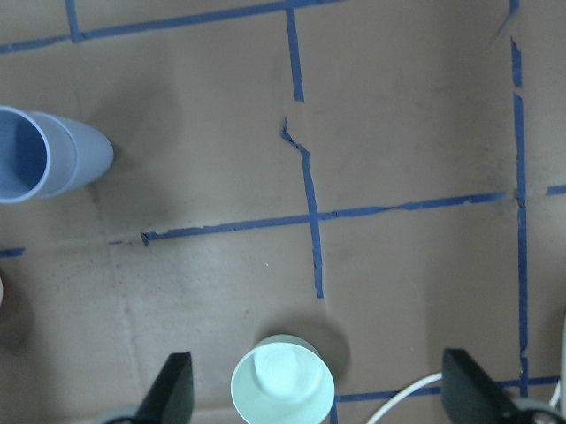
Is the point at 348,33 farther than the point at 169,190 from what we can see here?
No

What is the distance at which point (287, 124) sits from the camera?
465mm

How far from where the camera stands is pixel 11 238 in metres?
0.503

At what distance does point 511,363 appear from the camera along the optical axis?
1.650ft

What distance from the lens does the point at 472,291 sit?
48.9 centimetres

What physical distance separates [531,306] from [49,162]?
53.5 cm

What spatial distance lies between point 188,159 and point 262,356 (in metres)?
0.258

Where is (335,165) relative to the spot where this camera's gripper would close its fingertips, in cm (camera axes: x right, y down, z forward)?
(4.6, -11.1, 31.0)

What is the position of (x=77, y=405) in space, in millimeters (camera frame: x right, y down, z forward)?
(-274, 255, 541)

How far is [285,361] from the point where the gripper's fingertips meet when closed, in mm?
377

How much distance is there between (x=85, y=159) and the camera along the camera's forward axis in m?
0.397

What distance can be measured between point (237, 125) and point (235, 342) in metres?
0.266

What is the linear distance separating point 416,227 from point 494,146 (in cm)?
12.4

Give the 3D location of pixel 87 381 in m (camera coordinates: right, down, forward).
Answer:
(-0.256, 0.220, 0.534)

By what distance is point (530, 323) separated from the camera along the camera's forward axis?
493mm

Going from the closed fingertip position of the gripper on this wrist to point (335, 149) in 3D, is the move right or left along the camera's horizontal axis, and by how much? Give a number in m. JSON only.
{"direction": "right", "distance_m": 0.046}

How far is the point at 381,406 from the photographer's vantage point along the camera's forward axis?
52.1 centimetres

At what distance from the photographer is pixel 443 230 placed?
47.8 cm

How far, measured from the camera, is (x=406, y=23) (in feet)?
1.443

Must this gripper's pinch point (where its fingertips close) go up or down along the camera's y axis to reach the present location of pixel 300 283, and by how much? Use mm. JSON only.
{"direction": "down", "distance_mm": 28}

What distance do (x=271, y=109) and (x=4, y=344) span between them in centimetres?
45.6

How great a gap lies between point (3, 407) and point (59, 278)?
0.685 ft

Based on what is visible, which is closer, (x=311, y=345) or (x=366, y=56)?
(x=366, y=56)

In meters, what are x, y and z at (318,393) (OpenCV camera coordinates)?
(0.042, 0.223, 0.504)
